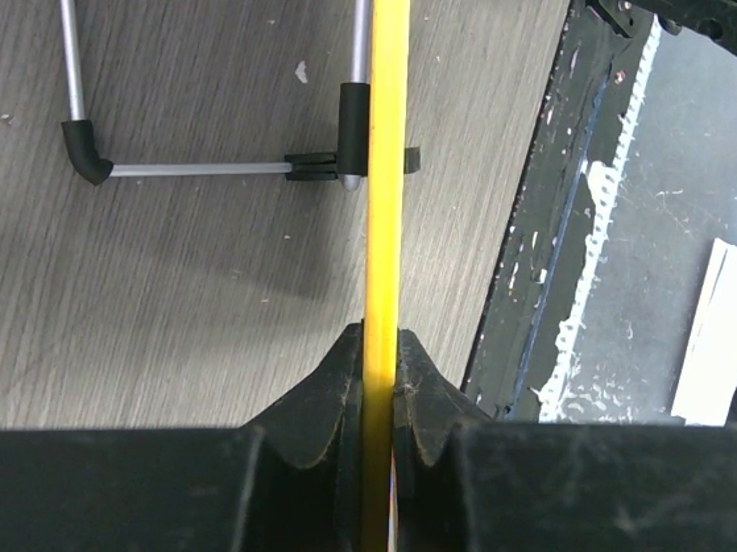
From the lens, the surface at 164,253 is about 25.8 cm away.
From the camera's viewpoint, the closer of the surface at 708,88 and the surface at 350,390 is the surface at 350,390.
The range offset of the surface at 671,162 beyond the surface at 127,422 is 28.1 cm.
